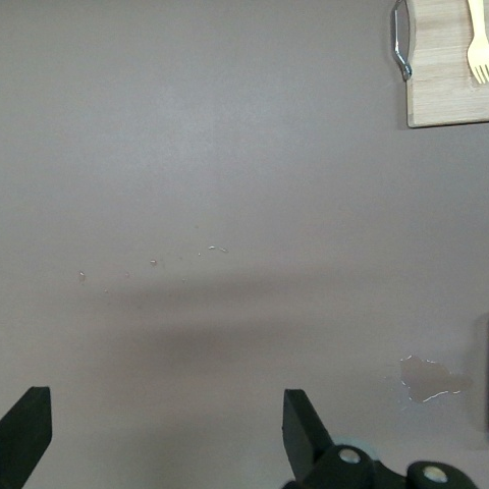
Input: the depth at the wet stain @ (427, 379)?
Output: 55.8 cm
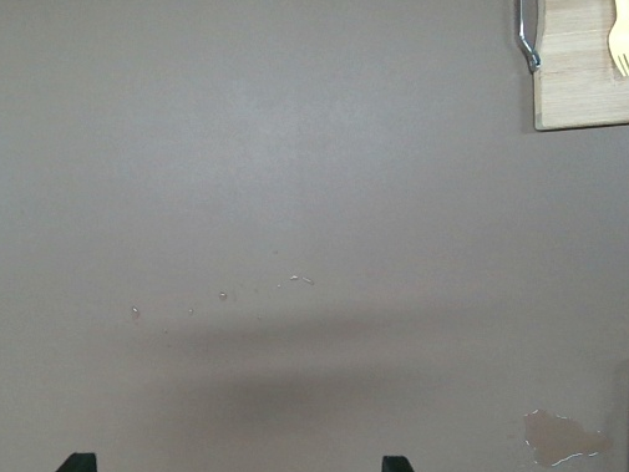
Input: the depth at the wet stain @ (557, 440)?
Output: 55.9 cm
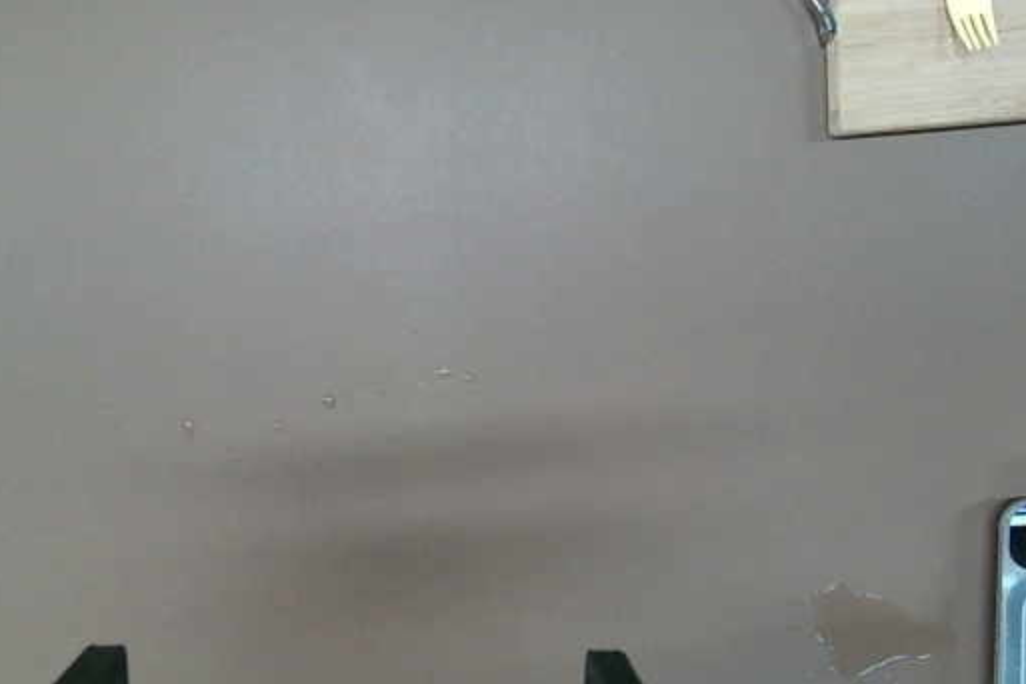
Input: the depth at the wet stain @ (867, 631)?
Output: 55.7 cm
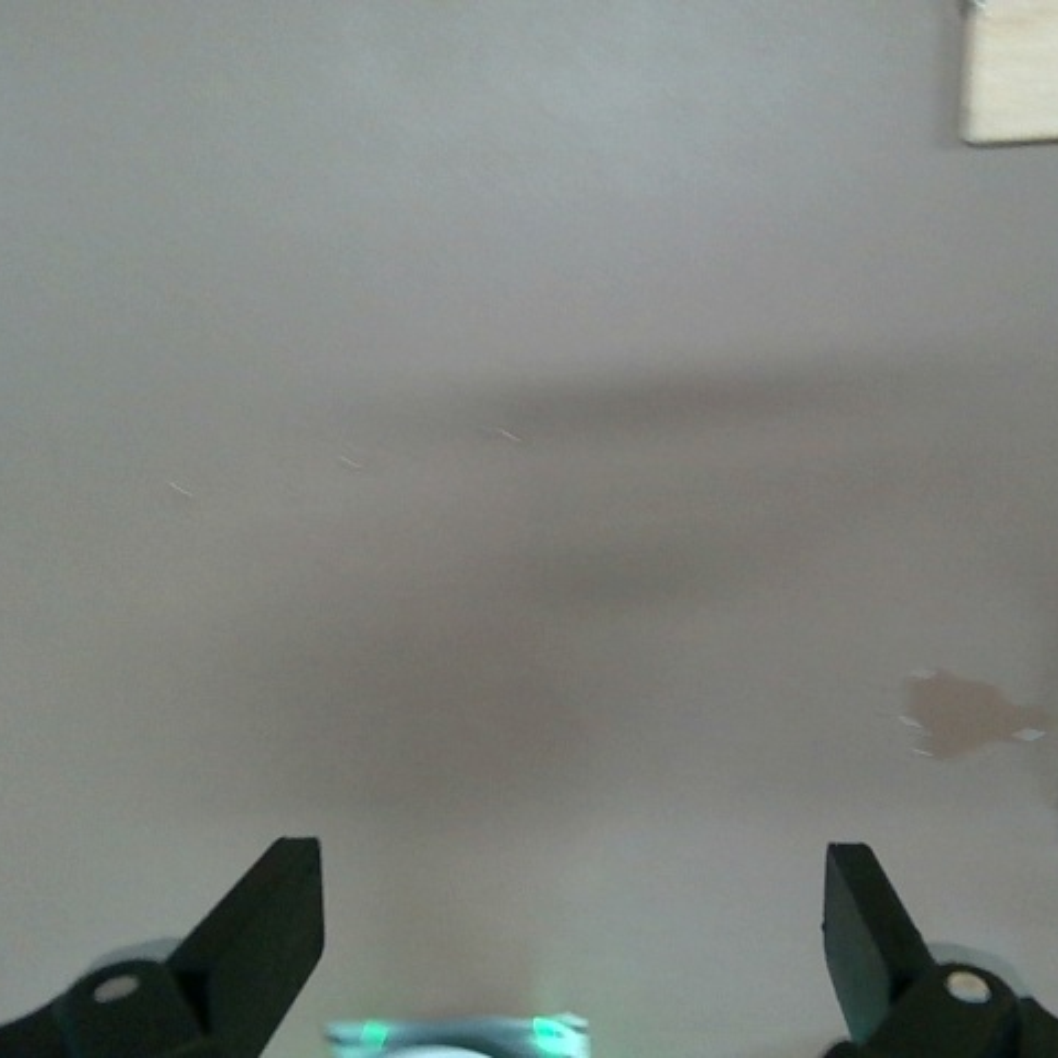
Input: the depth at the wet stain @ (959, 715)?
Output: 57.2 cm
